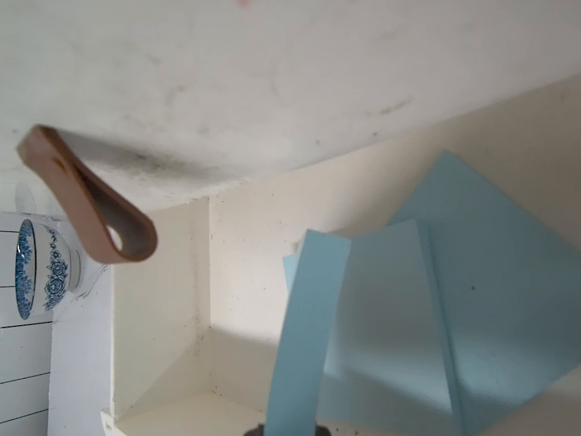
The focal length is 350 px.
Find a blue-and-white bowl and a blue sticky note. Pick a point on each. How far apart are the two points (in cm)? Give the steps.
Blue-and-white bowl: at (47, 264), depth ~ 41.6 cm
Blue sticky note: at (534, 309), depth ~ 11.6 cm
Offset in the image plane ~ 37.0 cm
Depth offset = 41.6 - 11.6 = 30.0 cm
Total distance = sqrt(offset in the image plane**2 + depth offset**2) = sqrt(37.0**2 + 30.0**2) = 47.6 cm
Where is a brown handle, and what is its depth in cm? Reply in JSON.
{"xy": [95, 208], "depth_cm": 7.6}
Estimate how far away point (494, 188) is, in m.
0.125
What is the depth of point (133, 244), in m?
0.084
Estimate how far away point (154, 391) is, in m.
0.212
